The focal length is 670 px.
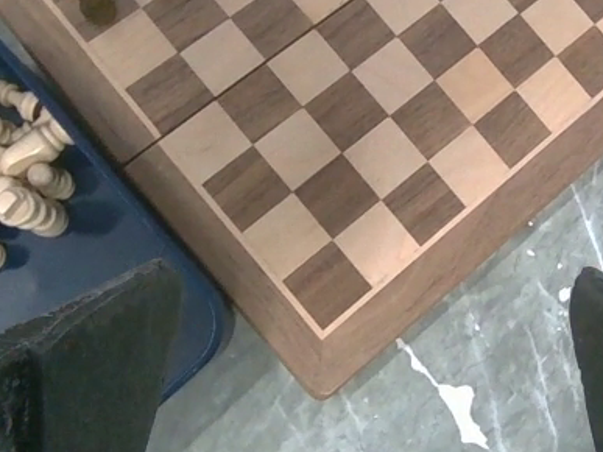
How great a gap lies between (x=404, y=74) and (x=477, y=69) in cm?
3.9

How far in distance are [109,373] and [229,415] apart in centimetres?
22.6

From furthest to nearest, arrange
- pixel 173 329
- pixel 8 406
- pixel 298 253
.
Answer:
pixel 298 253 → pixel 173 329 → pixel 8 406

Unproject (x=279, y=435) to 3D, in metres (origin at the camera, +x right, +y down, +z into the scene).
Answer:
(-0.009, 0.101, 0.337)

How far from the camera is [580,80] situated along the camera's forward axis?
33.6 centimetres

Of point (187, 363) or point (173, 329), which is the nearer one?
point (173, 329)

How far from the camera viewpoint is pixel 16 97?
342mm

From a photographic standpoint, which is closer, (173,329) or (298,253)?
(173,329)

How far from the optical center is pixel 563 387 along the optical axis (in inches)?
13.40

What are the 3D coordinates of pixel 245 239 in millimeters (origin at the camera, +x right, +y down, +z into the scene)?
(-25, 6, 324)

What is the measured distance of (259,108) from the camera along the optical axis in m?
0.331

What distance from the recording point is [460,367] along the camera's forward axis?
1.120 feet

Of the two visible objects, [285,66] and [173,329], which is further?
[285,66]

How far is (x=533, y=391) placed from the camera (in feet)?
1.116

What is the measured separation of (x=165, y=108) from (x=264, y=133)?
4.8cm

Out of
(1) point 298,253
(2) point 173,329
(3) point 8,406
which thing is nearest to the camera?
(3) point 8,406

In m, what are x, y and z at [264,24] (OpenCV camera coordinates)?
(-0.018, -0.101, 0.337)

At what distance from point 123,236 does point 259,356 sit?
88 millimetres

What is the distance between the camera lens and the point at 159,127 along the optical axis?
1.081 feet

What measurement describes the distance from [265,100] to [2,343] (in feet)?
0.792

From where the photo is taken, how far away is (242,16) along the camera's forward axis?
33.8 cm

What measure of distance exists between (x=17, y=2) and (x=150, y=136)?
91mm

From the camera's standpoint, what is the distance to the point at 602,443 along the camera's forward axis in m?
0.120
